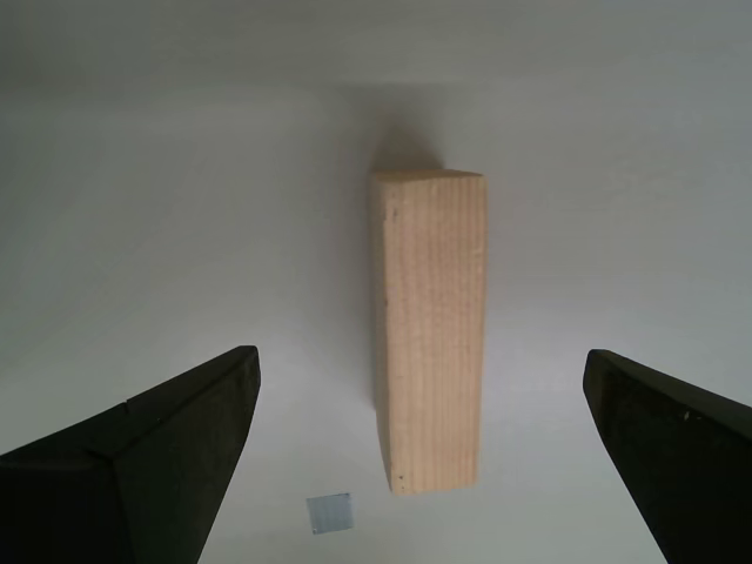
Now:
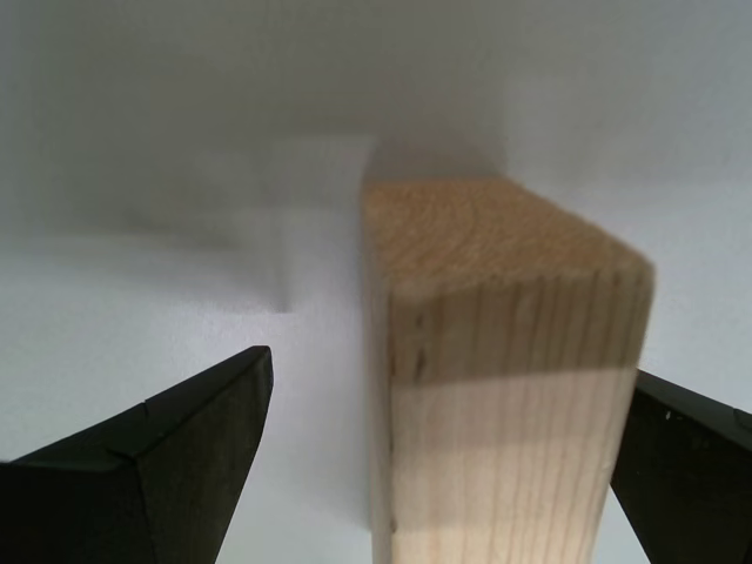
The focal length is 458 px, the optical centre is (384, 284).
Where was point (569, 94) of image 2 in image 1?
[475, 123]
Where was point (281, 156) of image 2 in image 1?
[326, 157]
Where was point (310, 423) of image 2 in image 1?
[338, 323]
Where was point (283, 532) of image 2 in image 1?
[318, 408]
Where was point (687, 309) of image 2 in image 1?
[563, 248]
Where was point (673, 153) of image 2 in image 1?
[537, 154]
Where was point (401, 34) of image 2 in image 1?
[387, 96]
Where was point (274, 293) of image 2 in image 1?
[319, 235]
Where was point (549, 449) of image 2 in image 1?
[452, 261]
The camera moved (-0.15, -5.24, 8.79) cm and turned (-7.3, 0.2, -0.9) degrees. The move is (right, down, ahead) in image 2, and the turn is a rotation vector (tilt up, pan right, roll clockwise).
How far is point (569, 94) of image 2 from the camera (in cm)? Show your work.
Match in image 1: (475, 123)
Lens distortion: small
Corrected for the turn = (475, 123) rotated by (7.3, -0.2, 0.9) degrees = (481, 56)
Parallax in x = 481 − 569 = -88 px
Pixels from centre = 481 − 384 = 97 px
Depth = (focal length × move right − pixels from centre × move ahead) / parallax = (458 × (-0.15) − 97 × 8.79) / (-88) = (-68.7 − 852.63) / (-88) = -921.33 / (-88) = 10.5 cm
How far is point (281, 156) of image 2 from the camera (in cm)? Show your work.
Match in image 1: (326, 157)
Lens distortion: small
Corrected for the turn = (326, 157) rotated by (7.3, -0.2, 0.9) degrees = (324, 90)
Parallax in y = 90 − 156 = -66 px
Pixels from centre = 90 − 284 = -194 px
Depth = (focal length × move down − pixels from centre × move ahead) / parallax = (458 × (-5.24) − (-194) × 8.79) / (-66) = (-2399.92 − (-1705.26)) / (-66) = -694.66 / (-66) = 10.5 cm
